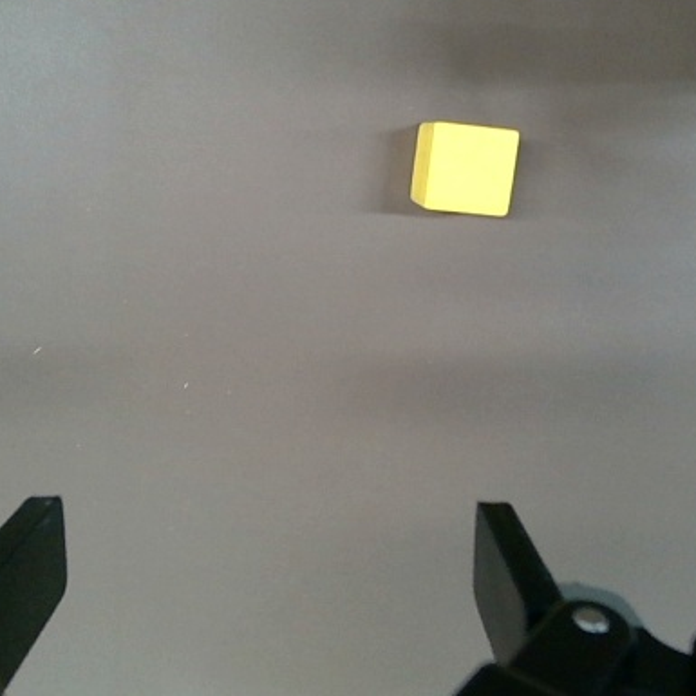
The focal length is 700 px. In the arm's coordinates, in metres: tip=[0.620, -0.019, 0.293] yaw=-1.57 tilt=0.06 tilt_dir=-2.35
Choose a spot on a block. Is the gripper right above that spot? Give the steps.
Block: at (465, 169)
Spot straight below the gripper: (283, 286)
Gap right in the picture ≈ 0.105 m
Gap up in the picture ≈ 0.075 m
Picture right, in the arm's axes = (cos(yaw), sin(yaw)) = (cos(-1.57), sin(-1.57)) = (0.001, -1.000)
Picture up, in the arm's axes = (-sin(yaw), cos(yaw)) = (1.000, 0.001)
Move = gap right × picture right + gap up × picture up = 0.105 × (0.001, -1.000) + 0.075 × (1.000, 0.001) = (0.075, -0.105) m
New position = tip + move = (0.620, -0.019) + (0.075, -0.105) = (0.695, -0.124) m
Length of the move = √(0.075² + (-0.105)²) = 0.129 m
Lined up (within 0.02 m)? 0.129 ≥ 0.02, so no
